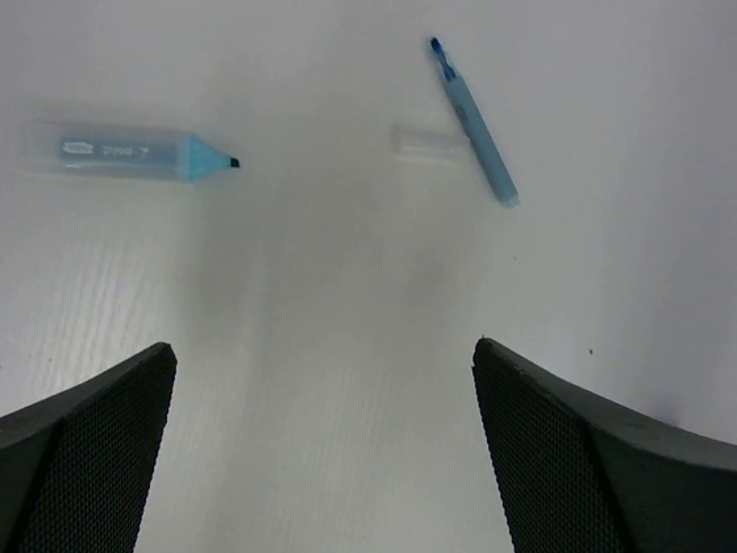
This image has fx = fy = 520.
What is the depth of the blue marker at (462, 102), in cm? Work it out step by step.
Actual size ~ 10.6 cm
Opposite edges: (432, 38), (512, 206)
Size in pixels = sqrt((512 - 432)**2 + (206 - 38)**2) = 186 px
Distance from the camera = focal length * actual size / size in pixels = 520 * 10.6 / 186 = 29.6 cm
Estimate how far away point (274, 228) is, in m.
0.277
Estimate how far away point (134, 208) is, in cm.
26.1
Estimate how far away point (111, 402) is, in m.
0.106
